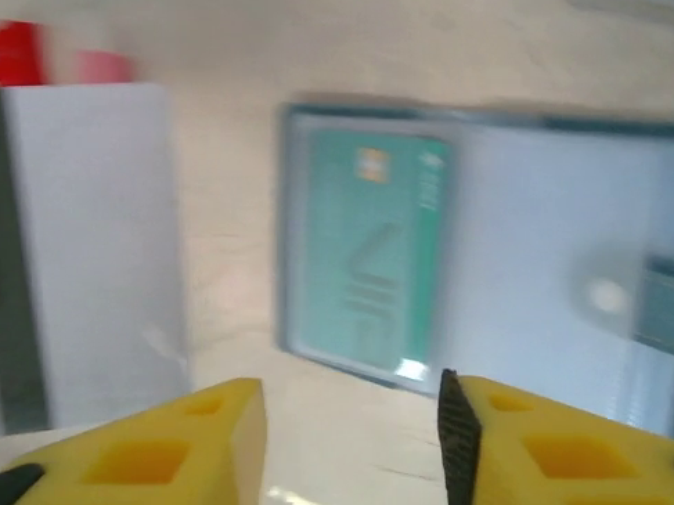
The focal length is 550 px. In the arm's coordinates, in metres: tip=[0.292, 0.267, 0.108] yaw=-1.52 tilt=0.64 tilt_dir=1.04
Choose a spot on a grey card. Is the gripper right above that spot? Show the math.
Grey card: pixel (78, 255)
Spot straight below the gripper: (514, 275)
Gap right in the picture ~ -0.074 m
Gap up in the picture ~ 0.019 m
Picture right, in the arm's axes = (cos(yaw), sin(yaw)) = (cos(-1.52), sin(-1.52)) = (0.051, -0.999)
Picture up, in the arm's axes = (-sin(yaw), cos(yaw)) = (0.999, 0.051)
Move = gap right * picture right + gap up * picture up = -0.074 * (0.051, -0.999) + 0.019 * (0.999, 0.051) = (0.015, 0.075) m
Goal = tip + move = (0.292, 0.267) + (0.015, 0.075) = (0.307, 0.342) m
Length of the move = sqrt(0.015**2 + 0.075**2) = 0.076 m
Lined up (within 0.02 m)? 0.076 >= 0.02, so no
